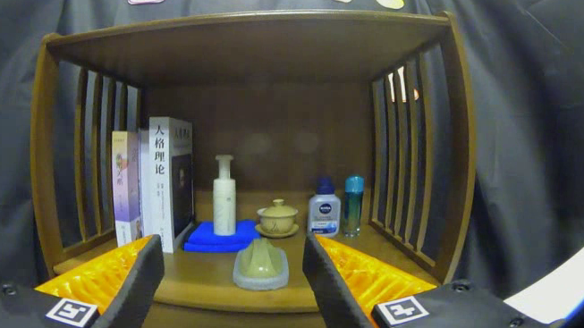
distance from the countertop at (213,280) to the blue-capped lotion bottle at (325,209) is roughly 27.0cm
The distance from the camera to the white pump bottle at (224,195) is 53.5cm.
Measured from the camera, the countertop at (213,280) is 37.6cm away.
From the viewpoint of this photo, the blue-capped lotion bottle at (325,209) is 56.5cm away.
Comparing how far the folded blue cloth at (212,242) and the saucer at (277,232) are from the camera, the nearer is the folded blue cloth.
